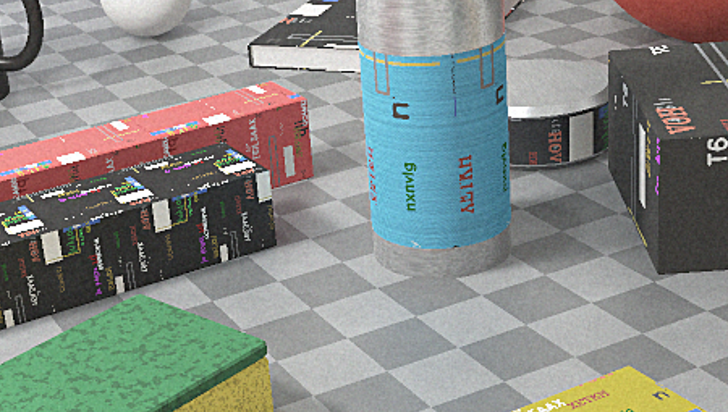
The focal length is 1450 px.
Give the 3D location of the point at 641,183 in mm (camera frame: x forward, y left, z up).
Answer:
(656, -123, 10)

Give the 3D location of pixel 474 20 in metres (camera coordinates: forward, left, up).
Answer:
(0.603, -0.046, 0.077)

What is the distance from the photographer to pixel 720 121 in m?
0.621

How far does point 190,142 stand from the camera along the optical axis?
71.9 centimetres

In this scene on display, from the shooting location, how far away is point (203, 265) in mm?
670

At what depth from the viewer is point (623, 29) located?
961mm

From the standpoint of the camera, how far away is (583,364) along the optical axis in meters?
0.569

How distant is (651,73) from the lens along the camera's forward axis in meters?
0.684

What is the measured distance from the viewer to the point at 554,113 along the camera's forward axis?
736 mm

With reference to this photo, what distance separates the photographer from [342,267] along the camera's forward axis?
2.174 feet

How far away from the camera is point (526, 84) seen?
30.28 inches

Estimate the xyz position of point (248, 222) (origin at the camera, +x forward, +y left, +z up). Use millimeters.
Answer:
(676, 54, -8)
